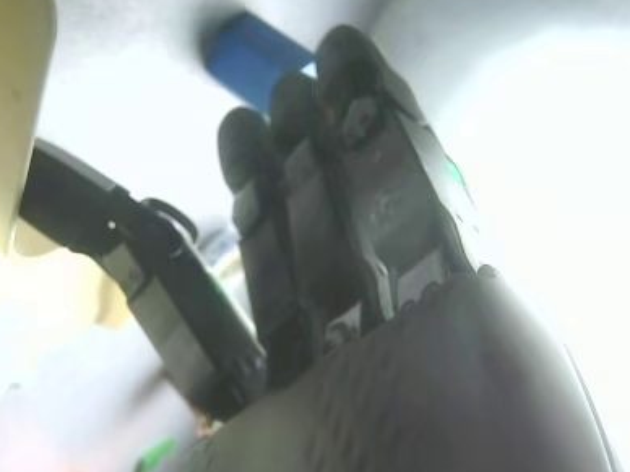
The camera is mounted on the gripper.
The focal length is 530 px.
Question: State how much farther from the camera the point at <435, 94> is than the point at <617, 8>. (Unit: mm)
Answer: 78

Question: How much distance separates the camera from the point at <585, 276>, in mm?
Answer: 330

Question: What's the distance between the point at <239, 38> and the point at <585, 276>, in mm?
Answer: 245

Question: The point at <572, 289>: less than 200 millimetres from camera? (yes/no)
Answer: No

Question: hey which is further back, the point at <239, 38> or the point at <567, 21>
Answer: point at <567, 21>

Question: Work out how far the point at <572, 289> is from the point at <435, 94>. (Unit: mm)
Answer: 146

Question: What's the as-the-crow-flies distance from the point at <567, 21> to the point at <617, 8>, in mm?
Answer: 22

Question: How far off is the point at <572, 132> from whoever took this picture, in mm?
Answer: 294

